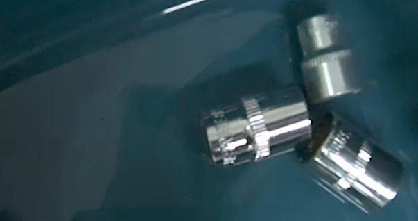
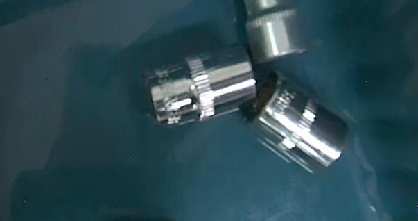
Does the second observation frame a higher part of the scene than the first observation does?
no
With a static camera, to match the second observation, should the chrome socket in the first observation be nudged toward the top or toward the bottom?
toward the top
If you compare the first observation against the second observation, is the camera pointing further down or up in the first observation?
up
